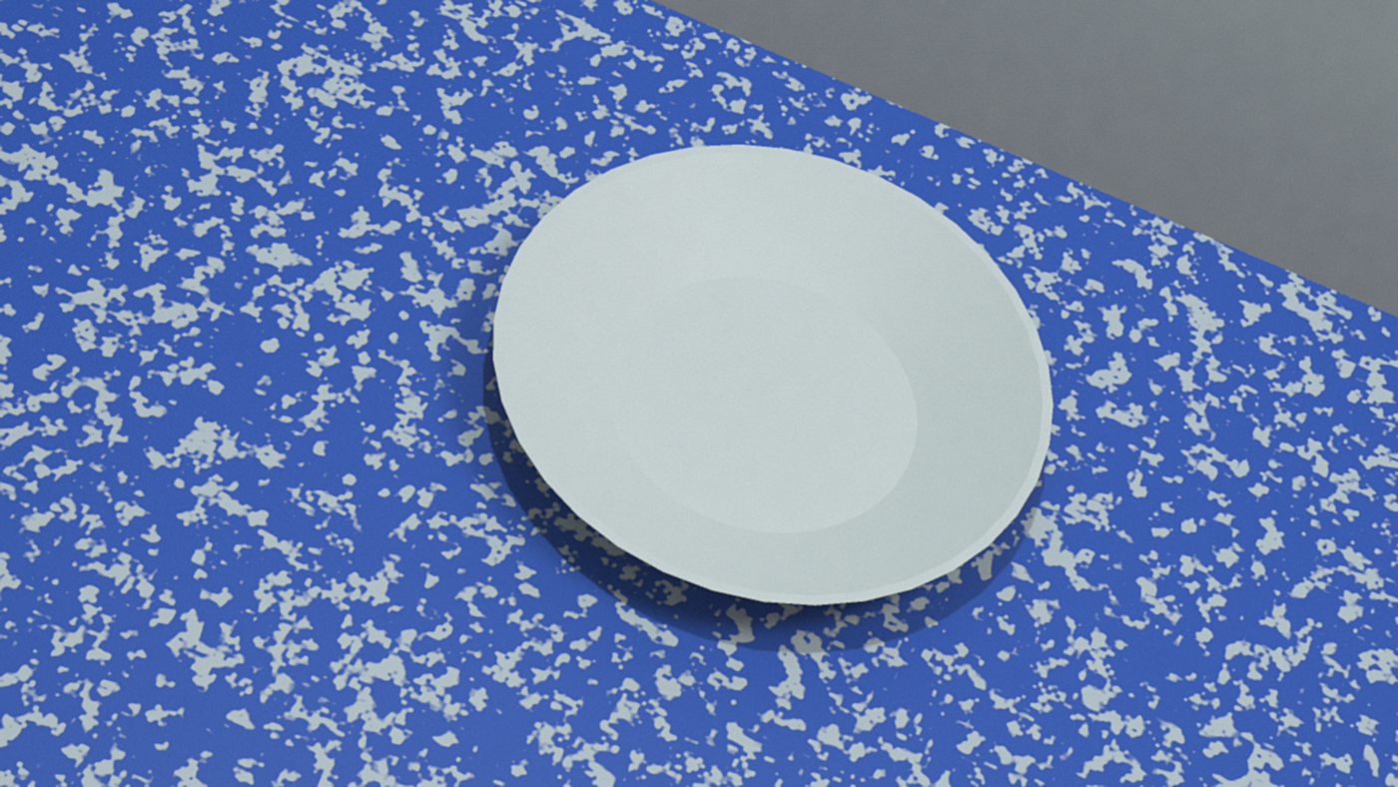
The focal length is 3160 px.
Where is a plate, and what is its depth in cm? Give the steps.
Position in the image: (772, 375)
Edges: (495, 311), (1048, 437)
Size in pixels = √((1048 - 495)² + (437 - 311)²) = 567 px
True size ≈ 16.1 cm
Depth = focal length · true size / size in pixels = 3160 · 16.1 / 567 = 89.7 cm
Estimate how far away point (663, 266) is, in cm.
92.8
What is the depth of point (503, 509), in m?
0.877
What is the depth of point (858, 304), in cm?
93.6
